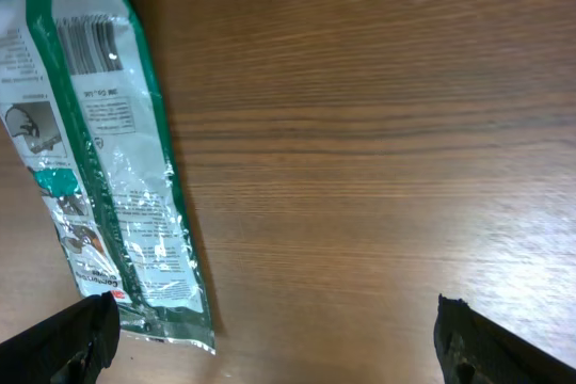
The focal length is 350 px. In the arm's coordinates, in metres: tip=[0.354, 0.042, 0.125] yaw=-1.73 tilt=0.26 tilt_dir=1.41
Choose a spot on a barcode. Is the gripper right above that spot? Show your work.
Barcode: at (85, 32)
Spot straight below the gripper: (325, 160)
Error right in the picture ≈ -0.141 m
Error up in the picture ≈ 0.073 m
Picture right, in the arm's axes = (cos(yaw), sin(yaw)) = (cos(-1.73), sin(-1.73)) = (-0.159, -0.987)
Picture up, in the arm's axes = (-sin(yaw), cos(yaw)) = (0.987, -0.159)
Move = error right * picture right + error up * picture up = -0.141 * (-0.159, -0.987) + 0.073 * (0.987, -0.159) = (0.094, 0.128) m
Goal = tip + move = (0.354, 0.042) + (0.094, 0.128) = (0.448, 0.170) m
Distance to move = sqrt(0.094^2 + 0.128^2) = 0.159 m
Lined up (within 0.02 m)? 0.159 >= 0.02, so no
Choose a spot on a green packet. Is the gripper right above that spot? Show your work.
Green packet: at (60, 49)
Spot straight below the gripper: (325, 160)
Error right in the picture ≈ -0.162 m
Error up in the picture ≈ 0.063 m
Picture right, in the arm's axes = (cos(yaw), sin(yaw)) = (cos(-1.73), sin(-1.73)) = (-0.159, -0.987)
Picture up, in the arm's axes = (-sin(yaw), cos(yaw)) = (0.987, -0.159)
Move = error right * picture right + error up * picture up = -0.162 * (-0.159, -0.987) + 0.063 * (0.987, -0.159) = (0.088, 0.150) m
Goal = tip + move = (0.354, 0.042) + (0.088, 0.150) = (0.442, 0.192) m
Distance to move = sqrt(0.088^2 + 0.150^2) = 0.174 m
Lined up (within 0.02 m)? 0.174 >= 0.02, so no
